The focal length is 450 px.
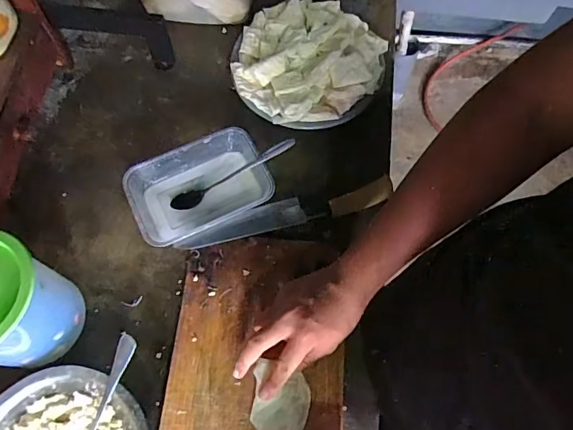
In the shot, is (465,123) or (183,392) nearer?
(465,123)

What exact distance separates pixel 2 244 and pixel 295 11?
49.2cm

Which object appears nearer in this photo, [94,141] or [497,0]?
[94,141]

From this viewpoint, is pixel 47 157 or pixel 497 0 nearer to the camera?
pixel 47 157

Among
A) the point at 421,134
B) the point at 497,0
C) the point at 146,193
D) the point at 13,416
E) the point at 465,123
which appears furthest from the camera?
the point at 421,134

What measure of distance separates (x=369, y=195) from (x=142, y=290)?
307 mm

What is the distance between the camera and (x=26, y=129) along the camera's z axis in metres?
0.559

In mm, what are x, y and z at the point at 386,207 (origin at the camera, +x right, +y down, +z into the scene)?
(104, -7, 469)

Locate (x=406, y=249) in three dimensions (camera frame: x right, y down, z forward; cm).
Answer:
(12.0, 3.4, 44.6)

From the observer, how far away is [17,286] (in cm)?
40.3

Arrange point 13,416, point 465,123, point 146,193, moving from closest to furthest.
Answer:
1. point 465,123
2. point 13,416
3. point 146,193

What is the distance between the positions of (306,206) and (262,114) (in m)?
0.147

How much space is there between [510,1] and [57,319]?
951 millimetres

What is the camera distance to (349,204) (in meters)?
0.577

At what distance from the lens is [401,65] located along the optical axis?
5.471ft

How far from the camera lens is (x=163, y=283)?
0.554 metres

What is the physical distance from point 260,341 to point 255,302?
0.081 meters

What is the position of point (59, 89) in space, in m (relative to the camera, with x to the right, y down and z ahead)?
(-0.335, -0.185, 0.663)

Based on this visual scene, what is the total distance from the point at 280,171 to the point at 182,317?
0.719ft

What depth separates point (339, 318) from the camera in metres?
0.464

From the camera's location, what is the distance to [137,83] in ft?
2.209

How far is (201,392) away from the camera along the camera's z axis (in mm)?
486

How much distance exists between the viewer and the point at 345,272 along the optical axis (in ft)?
1.580
